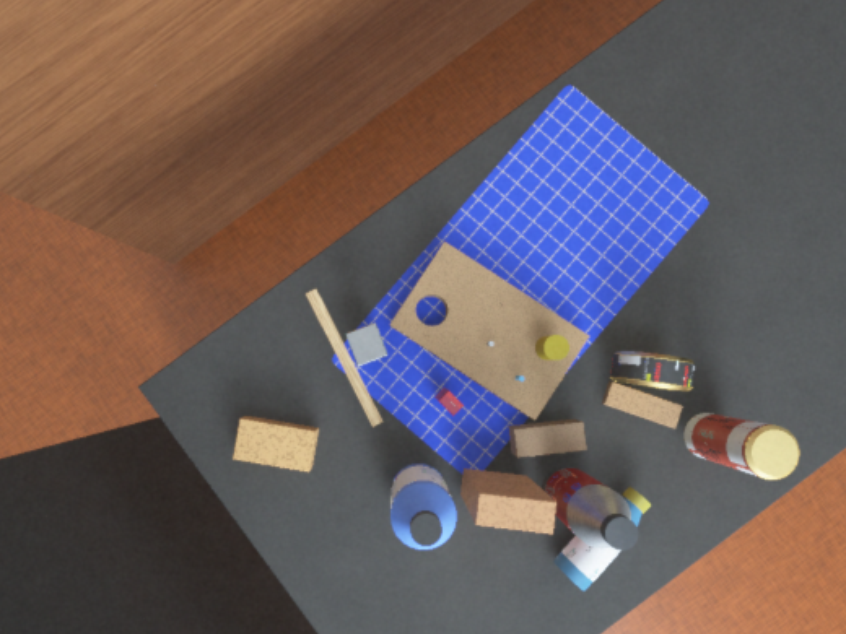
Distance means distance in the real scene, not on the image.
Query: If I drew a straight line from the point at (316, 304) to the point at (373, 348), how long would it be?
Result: Approximately 0.125 meters.
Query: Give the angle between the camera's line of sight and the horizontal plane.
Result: Approximately 85 deg.
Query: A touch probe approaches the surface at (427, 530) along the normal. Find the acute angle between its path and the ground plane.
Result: Approximately 90 deg.
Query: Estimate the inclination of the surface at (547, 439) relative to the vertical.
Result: Approximately 90 deg.
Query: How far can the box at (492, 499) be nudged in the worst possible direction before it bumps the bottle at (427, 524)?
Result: Approximately 0.016 meters.
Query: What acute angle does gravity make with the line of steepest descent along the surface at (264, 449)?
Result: Approximately 90 deg.
